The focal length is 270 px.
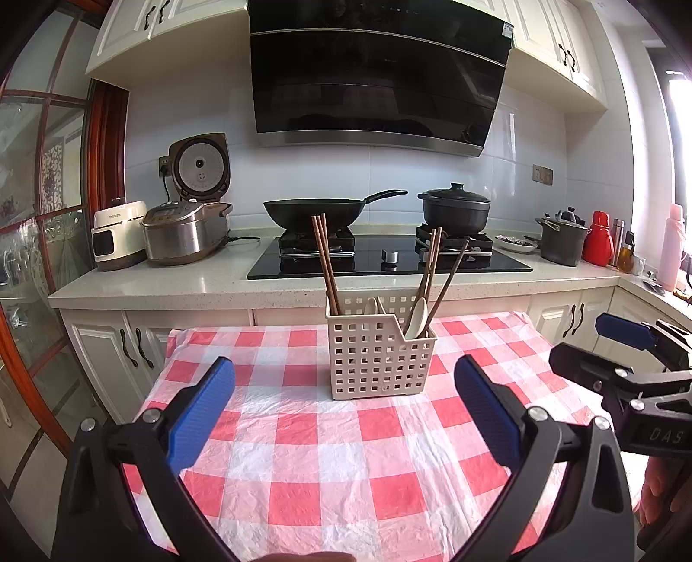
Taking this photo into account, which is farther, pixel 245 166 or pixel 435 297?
pixel 245 166

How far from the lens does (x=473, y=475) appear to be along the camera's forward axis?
23.3cm

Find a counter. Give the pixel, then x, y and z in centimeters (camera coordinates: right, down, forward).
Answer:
(173, 281), at (-43.7, -0.7, 58.2)

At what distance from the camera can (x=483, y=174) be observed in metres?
1.068

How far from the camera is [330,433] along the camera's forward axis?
1.034ft

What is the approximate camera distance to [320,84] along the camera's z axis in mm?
707

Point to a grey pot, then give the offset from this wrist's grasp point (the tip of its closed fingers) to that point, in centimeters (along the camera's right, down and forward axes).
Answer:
(560, 240), offset (78.2, -19.4, 59.4)

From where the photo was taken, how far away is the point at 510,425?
0.065 meters

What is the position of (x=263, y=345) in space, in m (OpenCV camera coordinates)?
(-0.162, 0.121, 0.508)

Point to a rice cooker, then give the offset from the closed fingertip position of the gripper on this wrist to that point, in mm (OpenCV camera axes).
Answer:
(186, 229), offset (-466, -196, 546)

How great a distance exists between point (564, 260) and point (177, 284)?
123.9cm

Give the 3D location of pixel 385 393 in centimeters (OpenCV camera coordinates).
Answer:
(6.0, 16.2, 37.3)

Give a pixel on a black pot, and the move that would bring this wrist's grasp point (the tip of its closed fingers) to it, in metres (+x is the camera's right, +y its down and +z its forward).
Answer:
[454,208], offset (0.330, -0.264, 0.601)

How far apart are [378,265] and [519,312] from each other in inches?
16.42

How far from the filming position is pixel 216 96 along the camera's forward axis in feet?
2.704

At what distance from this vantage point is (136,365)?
1.919ft

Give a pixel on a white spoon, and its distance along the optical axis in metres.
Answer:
[416, 319], 0.382 metres

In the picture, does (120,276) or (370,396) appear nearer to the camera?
(370,396)

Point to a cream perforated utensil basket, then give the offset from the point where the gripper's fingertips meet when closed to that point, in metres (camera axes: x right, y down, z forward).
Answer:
(381, 355), offset (0.048, 0.059, 0.214)

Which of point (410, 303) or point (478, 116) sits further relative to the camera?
point (478, 116)

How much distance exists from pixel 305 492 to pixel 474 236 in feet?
2.719

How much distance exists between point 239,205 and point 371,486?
107.0 centimetres

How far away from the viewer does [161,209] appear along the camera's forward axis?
2.145 feet
